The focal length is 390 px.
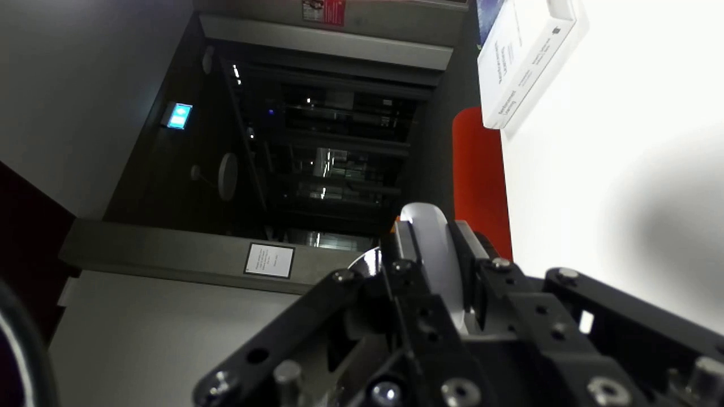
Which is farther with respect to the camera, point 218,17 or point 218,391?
point 218,17

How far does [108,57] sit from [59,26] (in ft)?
1.482

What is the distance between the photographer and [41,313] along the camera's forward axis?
2.344 meters

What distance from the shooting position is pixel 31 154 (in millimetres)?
2142

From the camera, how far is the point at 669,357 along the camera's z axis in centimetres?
9.1

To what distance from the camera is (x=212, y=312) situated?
2.654 meters

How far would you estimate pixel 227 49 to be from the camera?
433.3cm

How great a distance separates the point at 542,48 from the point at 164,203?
3702 mm

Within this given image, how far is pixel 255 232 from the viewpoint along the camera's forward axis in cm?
640.0

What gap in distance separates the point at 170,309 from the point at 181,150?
5.939 feet

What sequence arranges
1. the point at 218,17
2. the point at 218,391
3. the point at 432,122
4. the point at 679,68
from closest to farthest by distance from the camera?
the point at 218,391 → the point at 679,68 → the point at 218,17 → the point at 432,122

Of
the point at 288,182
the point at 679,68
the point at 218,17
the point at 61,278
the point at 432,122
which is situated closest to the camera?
the point at 679,68

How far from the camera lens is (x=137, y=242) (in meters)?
2.594

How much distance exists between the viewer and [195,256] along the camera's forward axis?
102.04 inches

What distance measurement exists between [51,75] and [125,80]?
695mm

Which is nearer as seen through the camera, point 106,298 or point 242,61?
point 106,298

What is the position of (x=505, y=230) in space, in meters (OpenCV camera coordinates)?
(0.303, 0.056, 0.789)

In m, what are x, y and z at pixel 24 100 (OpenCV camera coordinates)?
(-1.757, -0.540, 2.051)

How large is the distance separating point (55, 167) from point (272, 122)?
334.3 centimetres

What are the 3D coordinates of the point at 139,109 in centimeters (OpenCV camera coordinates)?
(-174.4, -75.1, 312.5)

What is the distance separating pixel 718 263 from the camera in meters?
0.295

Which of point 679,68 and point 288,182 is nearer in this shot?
point 679,68

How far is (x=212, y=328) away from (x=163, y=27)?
2.544m
